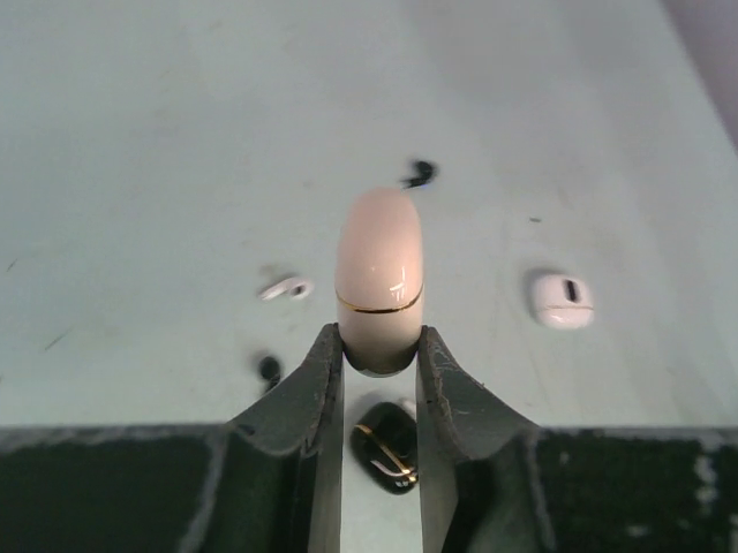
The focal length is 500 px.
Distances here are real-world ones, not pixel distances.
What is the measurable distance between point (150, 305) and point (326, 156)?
0.527 ft

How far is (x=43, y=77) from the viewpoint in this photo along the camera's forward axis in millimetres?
310

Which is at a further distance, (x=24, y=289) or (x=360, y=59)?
(x=360, y=59)

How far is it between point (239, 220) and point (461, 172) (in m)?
0.19

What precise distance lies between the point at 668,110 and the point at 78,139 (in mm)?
591

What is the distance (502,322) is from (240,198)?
0.21m

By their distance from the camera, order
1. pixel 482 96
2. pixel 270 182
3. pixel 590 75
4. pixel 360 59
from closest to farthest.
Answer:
1. pixel 270 182
2. pixel 360 59
3. pixel 482 96
4. pixel 590 75

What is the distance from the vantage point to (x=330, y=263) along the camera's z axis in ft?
1.13

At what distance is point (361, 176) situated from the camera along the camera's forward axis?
14.73 inches

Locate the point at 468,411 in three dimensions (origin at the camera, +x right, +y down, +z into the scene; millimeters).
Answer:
(17, 23, 83)

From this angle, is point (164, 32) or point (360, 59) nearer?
point (164, 32)

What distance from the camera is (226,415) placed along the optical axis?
0.29 meters

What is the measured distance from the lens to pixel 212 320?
305 millimetres

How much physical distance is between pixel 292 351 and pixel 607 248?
0.31m

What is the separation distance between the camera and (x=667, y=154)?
0.53 m

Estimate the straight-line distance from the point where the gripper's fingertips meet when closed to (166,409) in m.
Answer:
0.19

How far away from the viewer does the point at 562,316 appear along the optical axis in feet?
1.25

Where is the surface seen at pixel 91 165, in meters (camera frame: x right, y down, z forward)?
(-0.167, -0.067, 0.305)

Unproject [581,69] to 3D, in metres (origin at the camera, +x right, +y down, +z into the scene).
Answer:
(0.227, -0.221, 0.516)

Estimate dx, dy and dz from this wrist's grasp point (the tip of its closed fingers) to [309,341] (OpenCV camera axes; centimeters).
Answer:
(-4.3, 2.4, 17.5)

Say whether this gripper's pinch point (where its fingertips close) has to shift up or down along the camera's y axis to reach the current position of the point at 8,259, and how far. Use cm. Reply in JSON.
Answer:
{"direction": "up", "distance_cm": 2.7}

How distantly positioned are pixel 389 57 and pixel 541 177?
6.79 inches

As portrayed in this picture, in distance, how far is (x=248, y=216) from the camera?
0.33 metres

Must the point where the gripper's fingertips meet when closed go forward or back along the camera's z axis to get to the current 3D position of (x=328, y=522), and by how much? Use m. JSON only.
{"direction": "back", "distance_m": 0.073}

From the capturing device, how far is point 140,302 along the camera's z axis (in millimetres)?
293

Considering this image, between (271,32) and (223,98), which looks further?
(271,32)

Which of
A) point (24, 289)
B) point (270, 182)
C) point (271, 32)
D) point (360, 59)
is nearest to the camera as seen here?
point (24, 289)
